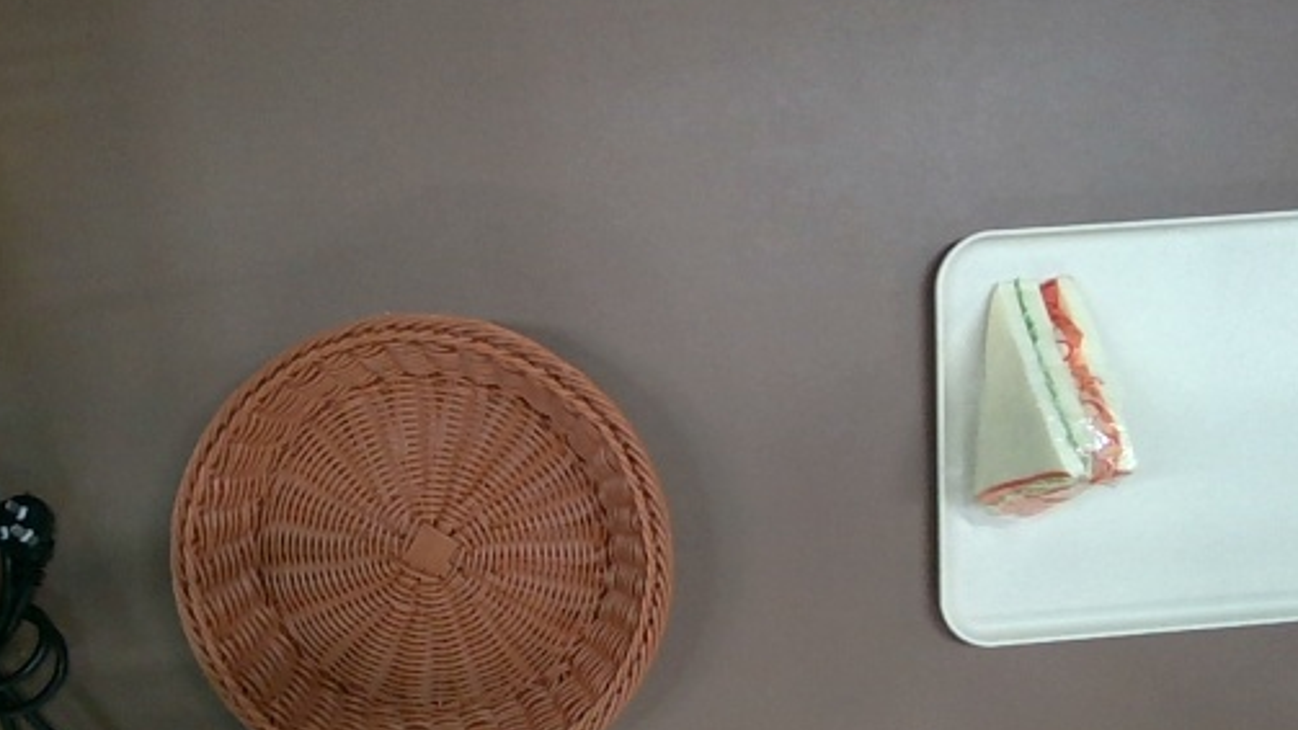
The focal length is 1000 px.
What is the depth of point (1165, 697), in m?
0.672
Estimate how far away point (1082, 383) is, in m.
0.572
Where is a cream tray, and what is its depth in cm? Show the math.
Position in the image: (1252, 532)
Endpoints: (1173, 221), (1200, 627)
Size in the image = sqrt((1200 - 1173)^2 + (627 - 221)^2) = 407 px
Real size: about 26.7 cm
Distance = focal length * real size / size in the image = 1000 * 26.7 / 407 = 65.6 cm
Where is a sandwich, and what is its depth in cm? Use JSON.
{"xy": [1051, 398], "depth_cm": 57.0}
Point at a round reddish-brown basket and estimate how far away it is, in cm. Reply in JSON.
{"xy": [421, 553], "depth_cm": 62.9}
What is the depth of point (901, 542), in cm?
65.1
